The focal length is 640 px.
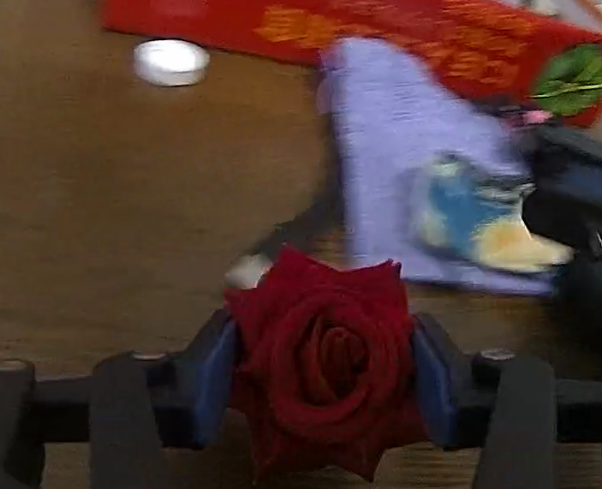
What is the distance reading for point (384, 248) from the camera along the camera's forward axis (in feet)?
0.786

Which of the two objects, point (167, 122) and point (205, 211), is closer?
point (205, 211)

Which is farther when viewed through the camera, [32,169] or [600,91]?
[600,91]

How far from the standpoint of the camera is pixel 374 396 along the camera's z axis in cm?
12.8

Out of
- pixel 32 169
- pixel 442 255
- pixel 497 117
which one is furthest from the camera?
pixel 497 117

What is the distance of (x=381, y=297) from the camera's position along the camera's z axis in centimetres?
14.0

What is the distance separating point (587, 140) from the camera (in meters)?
0.289

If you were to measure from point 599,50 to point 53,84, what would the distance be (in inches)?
12.11

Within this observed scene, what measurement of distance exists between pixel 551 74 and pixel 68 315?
30.7cm

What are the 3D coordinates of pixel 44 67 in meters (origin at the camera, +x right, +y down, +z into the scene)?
(-0.121, -0.080, 0.274)

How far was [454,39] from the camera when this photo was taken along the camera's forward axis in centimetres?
33.2

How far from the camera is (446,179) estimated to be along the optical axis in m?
0.259

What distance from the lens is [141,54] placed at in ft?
0.937

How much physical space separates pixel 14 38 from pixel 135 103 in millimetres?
79

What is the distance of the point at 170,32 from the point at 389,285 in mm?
225

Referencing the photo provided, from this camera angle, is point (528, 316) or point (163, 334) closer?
point (163, 334)

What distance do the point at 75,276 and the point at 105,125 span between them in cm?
8.5

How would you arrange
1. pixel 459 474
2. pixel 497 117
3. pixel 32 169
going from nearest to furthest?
1. pixel 459 474
2. pixel 32 169
3. pixel 497 117

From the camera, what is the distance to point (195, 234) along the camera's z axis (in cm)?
22.7

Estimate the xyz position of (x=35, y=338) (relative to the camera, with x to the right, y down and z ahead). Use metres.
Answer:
(-0.078, 0.029, 0.176)

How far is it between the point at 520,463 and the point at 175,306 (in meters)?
0.145

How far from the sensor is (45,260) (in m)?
0.198

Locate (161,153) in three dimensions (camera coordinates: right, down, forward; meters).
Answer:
(-0.057, -0.036, 0.253)
